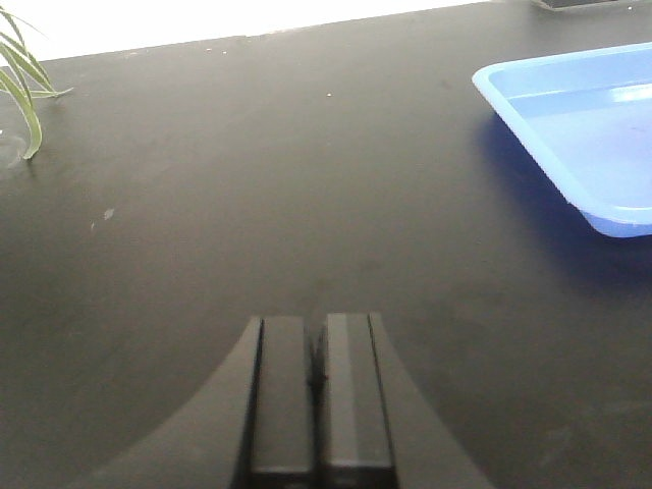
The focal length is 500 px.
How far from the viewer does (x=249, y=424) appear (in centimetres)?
7.7

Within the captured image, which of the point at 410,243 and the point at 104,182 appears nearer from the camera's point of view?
the point at 410,243

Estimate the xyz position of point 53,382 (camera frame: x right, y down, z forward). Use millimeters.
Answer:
(-144, 87, 274)

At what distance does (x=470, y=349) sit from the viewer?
257 mm

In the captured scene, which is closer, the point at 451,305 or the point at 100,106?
the point at 451,305

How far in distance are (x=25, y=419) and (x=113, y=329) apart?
0.210 feet

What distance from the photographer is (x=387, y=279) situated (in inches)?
12.06

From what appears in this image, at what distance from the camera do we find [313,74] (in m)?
0.613

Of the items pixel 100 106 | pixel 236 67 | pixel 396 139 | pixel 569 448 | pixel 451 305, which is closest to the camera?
pixel 569 448

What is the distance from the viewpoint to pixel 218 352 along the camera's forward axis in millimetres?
278

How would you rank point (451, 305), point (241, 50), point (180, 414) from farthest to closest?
point (241, 50)
point (451, 305)
point (180, 414)

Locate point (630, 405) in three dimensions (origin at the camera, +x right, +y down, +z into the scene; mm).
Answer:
(139, 81, 223)

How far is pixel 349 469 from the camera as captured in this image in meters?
0.071

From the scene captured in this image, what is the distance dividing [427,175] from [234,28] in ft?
1.715

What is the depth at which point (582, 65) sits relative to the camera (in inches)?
18.15

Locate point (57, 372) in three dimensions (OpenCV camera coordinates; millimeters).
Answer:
(-145, 84, 280)

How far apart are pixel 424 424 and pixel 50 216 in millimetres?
421

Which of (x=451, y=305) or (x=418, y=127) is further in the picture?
(x=418, y=127)

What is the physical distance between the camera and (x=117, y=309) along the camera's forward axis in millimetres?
317

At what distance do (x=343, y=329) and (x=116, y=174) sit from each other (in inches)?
16.41

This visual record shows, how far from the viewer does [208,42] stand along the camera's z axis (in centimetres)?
77.4

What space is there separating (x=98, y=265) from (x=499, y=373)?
0.895ft

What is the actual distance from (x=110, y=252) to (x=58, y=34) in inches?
22.87
